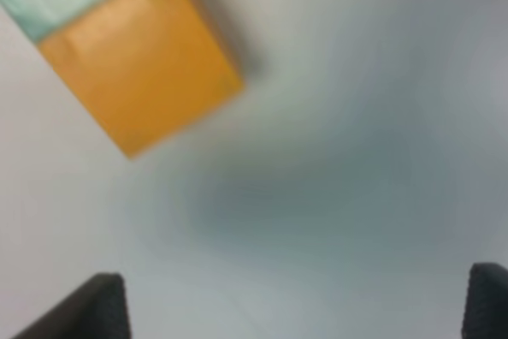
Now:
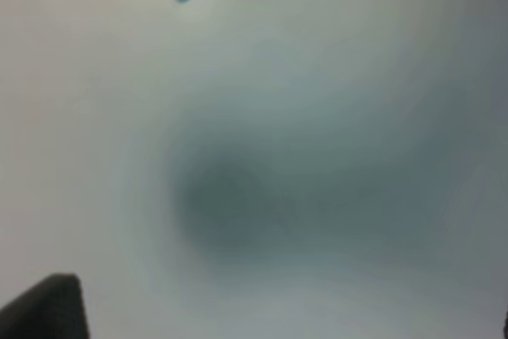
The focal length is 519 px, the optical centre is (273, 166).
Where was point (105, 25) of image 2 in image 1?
[137, 207]
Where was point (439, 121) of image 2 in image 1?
[368, 287]
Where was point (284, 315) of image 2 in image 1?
out of view
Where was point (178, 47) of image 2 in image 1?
[189, 225]
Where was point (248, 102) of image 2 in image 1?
[235, 265]
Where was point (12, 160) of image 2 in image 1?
[37, 298]
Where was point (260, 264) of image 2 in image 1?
out of view
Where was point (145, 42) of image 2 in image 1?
[165, 220]
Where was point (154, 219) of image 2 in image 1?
out of view
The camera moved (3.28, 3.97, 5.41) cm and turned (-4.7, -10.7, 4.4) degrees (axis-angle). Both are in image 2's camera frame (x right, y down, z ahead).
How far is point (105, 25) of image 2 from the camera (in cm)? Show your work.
Same point in image 1: (137, 207)
Lens distortion: small
Corrected for the turn = (137, 207) rotated by (4.7, 10.7, -4.4) degrees = (239, 170)
Parallax in y = 170 - 25 = 145 px
Pixels from centre = 170 - 166 = 4 px
Depth = (focal length × move down - pixels from centre × move ahead) / parallax = (519 × 3.97 - 4 × 5.41) / 145 = (2060.43 - 21.64) / 145 = 2038.79 / 145 = 14.1 cm
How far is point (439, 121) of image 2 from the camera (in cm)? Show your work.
Same point in image 1: (368, 287)
Lens distortion: small
Corrected for the turn = (368, 287) rotated by (4.7, 10.7, -4.4) degrees = (479, 236)
Parallax in y = 236 - 121 = 115 px
Pixels from centre = 236 - 166 = 70 px
Depth = (focal length × move down - pixels from centre × move ahead) / parallax = (519 × 3.97 - 70 × 5.41) / 115 = (2060.43 - 378.7) / 115 = 1681.73 / 115 = 14.6 cm
